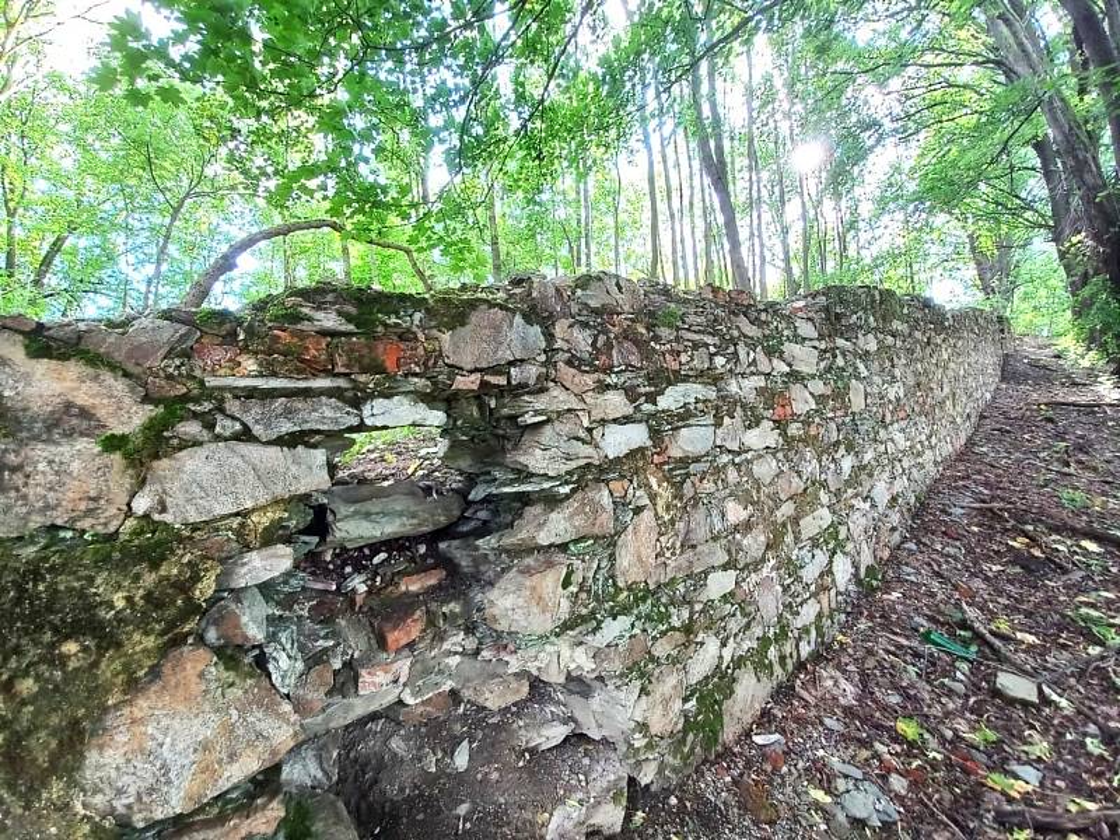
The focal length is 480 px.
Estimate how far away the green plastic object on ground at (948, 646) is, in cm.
276.8
